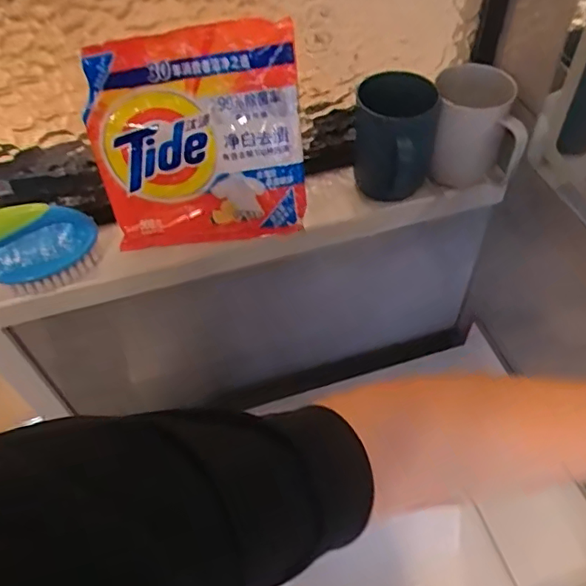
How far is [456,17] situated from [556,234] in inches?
12.06

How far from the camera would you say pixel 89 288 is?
55.0cm

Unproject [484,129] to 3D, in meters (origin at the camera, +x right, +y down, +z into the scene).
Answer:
(0.188, -0.161, 0.551)

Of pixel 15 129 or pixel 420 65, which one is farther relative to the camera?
pixel 420 65

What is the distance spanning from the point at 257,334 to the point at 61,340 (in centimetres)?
25.0

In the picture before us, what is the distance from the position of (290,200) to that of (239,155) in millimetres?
67

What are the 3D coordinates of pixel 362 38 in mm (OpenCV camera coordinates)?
(67, -246, 543)

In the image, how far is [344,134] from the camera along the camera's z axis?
2.021 ft

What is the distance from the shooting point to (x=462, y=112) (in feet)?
1.750

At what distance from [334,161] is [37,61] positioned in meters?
0.314

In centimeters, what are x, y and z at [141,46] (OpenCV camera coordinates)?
(-12.4, -20.2, 45.9)

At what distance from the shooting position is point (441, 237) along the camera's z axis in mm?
713

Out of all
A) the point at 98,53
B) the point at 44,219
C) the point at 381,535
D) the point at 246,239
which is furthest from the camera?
the point at 381,535

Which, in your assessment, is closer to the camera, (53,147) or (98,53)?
(98,53)

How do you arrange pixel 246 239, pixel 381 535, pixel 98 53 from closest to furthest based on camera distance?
pixel 98 53 → pixel 246 239 → pixel 381 535

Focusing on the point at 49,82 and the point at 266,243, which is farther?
the point at 266,243

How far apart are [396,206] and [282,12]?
0.226 metres

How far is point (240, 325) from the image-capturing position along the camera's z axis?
2.400 ft

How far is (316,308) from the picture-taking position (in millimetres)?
750

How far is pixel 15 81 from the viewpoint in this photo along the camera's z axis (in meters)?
0.447

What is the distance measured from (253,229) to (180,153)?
106 millimetres

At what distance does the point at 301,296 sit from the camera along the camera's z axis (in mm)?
701

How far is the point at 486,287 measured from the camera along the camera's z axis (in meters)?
0.775
